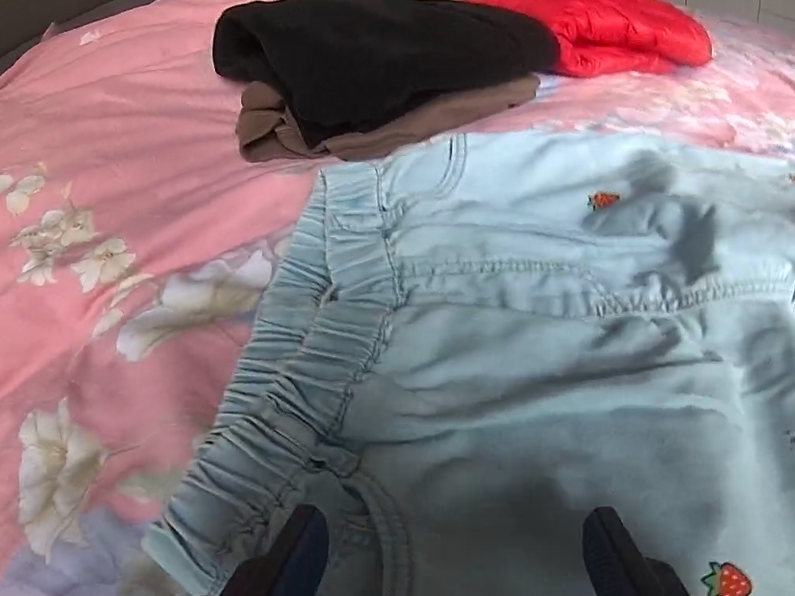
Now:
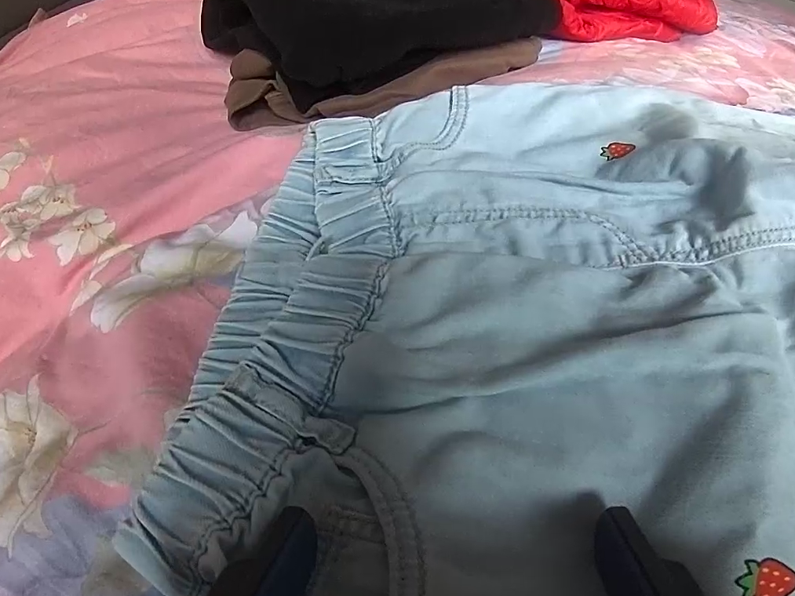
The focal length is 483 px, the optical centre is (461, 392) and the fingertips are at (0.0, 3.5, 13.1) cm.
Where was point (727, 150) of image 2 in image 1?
[700, 208]
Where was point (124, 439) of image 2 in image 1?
[154, 463]
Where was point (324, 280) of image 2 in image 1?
[335, 325]
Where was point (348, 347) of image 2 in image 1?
[356, 386]
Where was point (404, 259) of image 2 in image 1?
[406, 310]
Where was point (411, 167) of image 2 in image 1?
[413, 218]
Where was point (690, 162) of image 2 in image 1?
[666, 217]
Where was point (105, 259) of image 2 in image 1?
[126, 287]
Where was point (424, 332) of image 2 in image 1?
[423, 374]
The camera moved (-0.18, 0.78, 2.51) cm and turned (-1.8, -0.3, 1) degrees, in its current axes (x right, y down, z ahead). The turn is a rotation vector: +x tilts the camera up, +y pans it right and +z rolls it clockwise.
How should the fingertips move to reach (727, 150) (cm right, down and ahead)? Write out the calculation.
Same point in image 1: (700, 208)
Lens distortion: too large to triangulate
Estimated depth ≈ 15.7 cm
Right of the camera ≈ 10.9 cm
Down from the camera ≈ -9.9 cm
Offset = (right, down, depth) - fingertips = (10.9, -9.9, 15.7) - (0.0, 3.5, 13.1) = (10.9, -13.4, 2.6) cm
Would the fingertips close on that exact spot? no
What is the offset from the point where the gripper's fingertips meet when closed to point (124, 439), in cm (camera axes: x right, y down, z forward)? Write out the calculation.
Same point in image 1: (154, 463)
Lens distortion: too large to triangulate
Estimated depth ≈ 14.0 cm
Right of the camera ≈ -11.9 cm
Down from the camera ≈ 1.7 cm
Offset = (right, down, depth) - fingertips = (-11.9, 1.7, 14.0) - (0.0, 3.5, 13.1) = (-11.9, -1.8, 0.9) cm
Would the fingertips close on that exact spot? no
